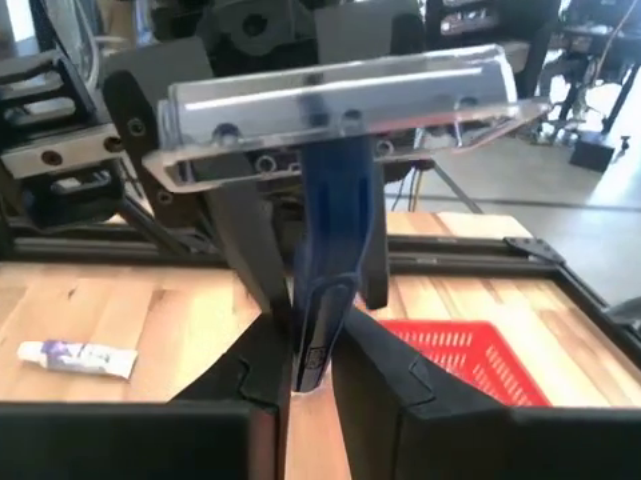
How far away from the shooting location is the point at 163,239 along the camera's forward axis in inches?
20.03

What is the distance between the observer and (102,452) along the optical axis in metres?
0.033

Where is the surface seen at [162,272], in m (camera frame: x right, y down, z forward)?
(-0.194, 0.040, 0.513)

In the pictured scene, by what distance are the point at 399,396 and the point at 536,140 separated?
4.873 metres

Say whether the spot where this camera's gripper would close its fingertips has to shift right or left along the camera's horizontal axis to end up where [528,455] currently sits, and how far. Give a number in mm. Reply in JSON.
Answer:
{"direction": "right", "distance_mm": 18}

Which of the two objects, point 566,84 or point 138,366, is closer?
point 138,366

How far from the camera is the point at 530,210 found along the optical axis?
296.2 cm

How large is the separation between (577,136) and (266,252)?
4.559 metres

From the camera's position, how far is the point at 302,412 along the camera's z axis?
0.375 meters

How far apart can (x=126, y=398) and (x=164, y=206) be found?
29.2cm

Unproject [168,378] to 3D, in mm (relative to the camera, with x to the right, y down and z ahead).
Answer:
(-139, 126, 384)

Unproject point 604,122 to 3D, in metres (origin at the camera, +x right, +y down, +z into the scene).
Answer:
(2.594, -1.088, 4.248)

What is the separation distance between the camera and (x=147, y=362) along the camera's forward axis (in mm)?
395

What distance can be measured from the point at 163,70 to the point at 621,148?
4896 millimetres

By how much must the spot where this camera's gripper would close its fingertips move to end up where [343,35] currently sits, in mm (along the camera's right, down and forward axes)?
(6, -74, 7)

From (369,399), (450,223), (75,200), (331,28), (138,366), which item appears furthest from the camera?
(450,223)

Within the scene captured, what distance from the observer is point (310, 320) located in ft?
0.269

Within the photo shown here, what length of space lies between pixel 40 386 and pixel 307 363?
0.367 meters

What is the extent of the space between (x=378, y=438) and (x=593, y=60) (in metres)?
4.822

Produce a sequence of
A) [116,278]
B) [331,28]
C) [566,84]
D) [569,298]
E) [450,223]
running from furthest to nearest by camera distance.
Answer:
[566,84]
[450,223]
[569,298]
[116,278]
[331,28]

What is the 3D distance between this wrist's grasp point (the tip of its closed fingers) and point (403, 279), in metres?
0.478

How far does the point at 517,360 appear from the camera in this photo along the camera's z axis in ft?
1.284

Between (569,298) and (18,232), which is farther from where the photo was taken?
(569,298)

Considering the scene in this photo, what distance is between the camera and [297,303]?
0.274 ft

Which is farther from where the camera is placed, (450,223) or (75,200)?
(450,223)

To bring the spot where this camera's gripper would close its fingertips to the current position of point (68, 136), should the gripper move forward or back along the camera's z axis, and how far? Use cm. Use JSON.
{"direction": "forward", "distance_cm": 2.4}

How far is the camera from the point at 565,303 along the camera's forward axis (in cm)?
57.6
